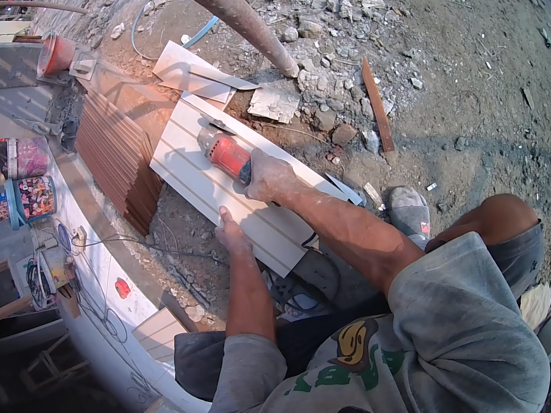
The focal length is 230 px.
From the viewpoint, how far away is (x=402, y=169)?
0.525m

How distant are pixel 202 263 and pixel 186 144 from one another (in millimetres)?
413

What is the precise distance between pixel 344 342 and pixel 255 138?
43.6 cm

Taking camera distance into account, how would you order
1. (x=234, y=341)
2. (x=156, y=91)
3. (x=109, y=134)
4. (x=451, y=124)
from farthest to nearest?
1. (x=156, y=91)
2. (x=109, y=134)
3. (x=451, y=124)
4. (x=234, y=341)

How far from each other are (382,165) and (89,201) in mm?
1308

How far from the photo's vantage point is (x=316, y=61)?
1.689 ft

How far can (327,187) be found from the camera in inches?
19.13

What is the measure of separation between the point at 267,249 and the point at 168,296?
0.593 metres

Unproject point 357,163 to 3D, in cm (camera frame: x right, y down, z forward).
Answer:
(20.4, -10.6, 54.3)

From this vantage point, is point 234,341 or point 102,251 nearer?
point 234,341

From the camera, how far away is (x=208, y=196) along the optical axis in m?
0.564

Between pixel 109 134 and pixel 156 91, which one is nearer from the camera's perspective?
pixel 109 134

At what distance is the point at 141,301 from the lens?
0.787 meters

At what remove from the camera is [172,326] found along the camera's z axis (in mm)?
730

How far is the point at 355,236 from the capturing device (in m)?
0.281

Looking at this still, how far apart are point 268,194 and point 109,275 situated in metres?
0.977

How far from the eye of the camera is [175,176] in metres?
0.585

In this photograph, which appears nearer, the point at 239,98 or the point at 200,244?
the point at 239,98

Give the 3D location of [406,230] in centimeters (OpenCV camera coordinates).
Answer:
(31.8, 5.9, 49.2)

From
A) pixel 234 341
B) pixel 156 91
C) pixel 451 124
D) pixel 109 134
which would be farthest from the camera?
pixel 156 91

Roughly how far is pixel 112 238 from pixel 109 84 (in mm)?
687

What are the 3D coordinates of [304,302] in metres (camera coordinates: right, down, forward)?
(0.078, 0.251, 0.566)

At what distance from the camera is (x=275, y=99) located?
53.9 cm
